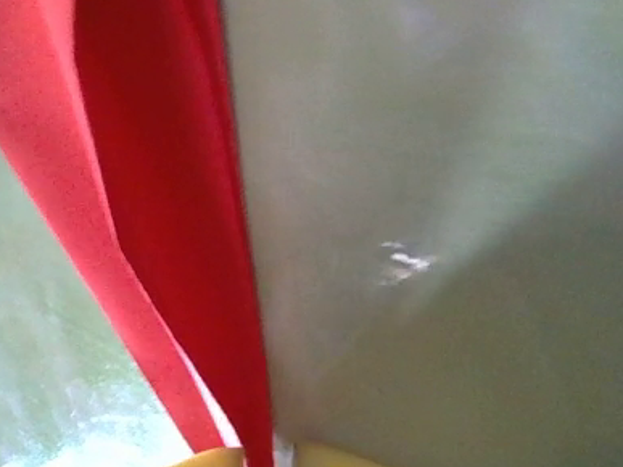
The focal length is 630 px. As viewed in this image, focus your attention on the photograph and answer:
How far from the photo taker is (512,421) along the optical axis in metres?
0.07

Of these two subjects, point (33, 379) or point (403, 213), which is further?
point (33, 379)

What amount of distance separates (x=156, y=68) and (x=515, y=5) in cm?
4.6

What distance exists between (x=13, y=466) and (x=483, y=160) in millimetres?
172

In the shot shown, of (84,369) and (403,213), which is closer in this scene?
(403,213)

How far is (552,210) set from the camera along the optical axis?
0.199 ft

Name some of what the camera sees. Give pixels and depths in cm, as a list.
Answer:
- layered red folds (165, 163): 8.7 cm

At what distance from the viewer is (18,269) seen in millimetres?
138

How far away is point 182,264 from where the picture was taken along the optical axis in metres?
0.09

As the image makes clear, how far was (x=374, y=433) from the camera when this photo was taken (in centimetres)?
8.3

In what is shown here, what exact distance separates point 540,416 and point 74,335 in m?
0.10

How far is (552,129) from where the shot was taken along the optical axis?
5.9 cm

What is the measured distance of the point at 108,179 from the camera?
0.310 feet

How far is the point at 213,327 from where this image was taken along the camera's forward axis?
3.60 inches

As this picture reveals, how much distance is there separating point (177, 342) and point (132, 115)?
0.04 meters

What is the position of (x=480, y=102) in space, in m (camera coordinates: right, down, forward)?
(0.016, -0.013, 0.062)

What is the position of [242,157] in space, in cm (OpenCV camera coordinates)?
(-0.9, -1.0, 8.4)

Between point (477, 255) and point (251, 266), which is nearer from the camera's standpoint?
point (477, 255)
